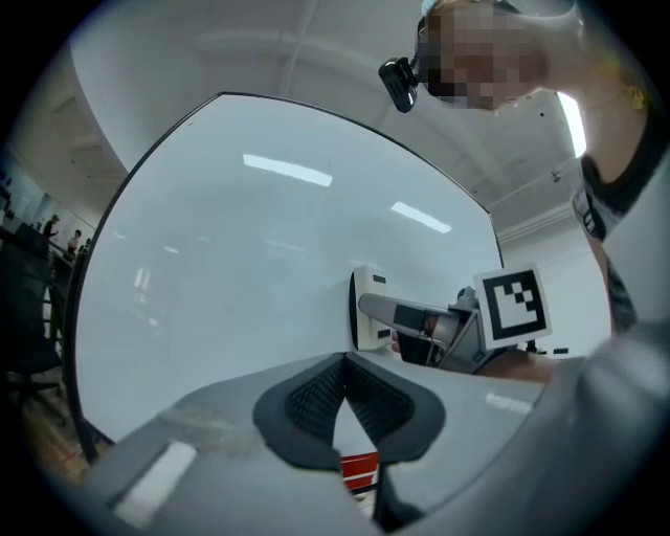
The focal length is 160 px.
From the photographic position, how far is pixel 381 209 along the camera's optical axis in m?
0.330

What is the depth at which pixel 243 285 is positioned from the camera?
210 mm

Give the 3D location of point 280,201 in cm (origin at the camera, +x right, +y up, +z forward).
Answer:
(-9.9, 12.0, 25.4)

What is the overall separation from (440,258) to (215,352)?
502 mm

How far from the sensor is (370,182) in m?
0.339

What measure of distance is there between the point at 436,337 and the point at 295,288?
19.4 centimetres

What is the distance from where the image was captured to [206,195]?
212 millimetres

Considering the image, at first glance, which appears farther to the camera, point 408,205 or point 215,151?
point 408,205

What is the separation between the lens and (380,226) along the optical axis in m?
0.317

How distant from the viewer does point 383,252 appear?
0.305 meters

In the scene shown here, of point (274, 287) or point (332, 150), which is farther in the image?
point (332, 150)

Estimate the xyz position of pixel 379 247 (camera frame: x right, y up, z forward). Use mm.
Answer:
(84, 45, 305)

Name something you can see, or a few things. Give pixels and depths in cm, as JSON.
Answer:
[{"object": "whiteboard", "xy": [242, 262], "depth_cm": 21.5}, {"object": "eraser", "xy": [365, 283], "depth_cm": 20.9}]

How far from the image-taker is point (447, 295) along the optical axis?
35.1 centimetres

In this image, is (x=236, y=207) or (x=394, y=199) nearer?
(x=236, y=207)

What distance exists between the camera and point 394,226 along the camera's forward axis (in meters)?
0.331

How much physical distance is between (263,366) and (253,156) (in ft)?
1.241

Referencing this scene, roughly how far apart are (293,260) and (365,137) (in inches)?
17.25
